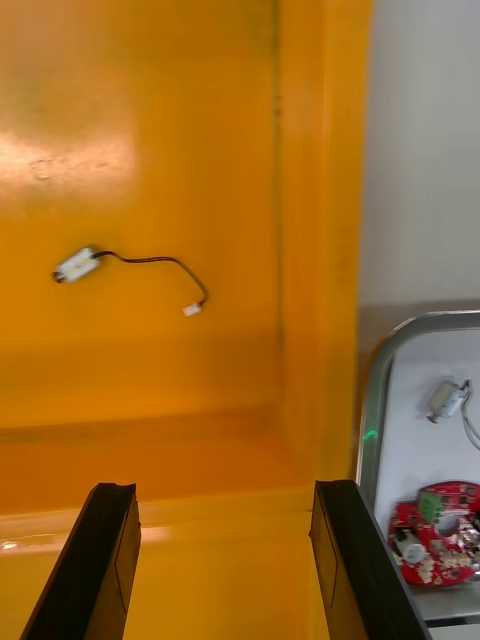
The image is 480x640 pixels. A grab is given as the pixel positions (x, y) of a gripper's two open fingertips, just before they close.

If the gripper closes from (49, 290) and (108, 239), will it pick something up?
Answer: Yes

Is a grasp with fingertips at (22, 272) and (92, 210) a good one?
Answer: No

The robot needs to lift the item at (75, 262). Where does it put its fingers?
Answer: [[57, 240], [98, 289]]

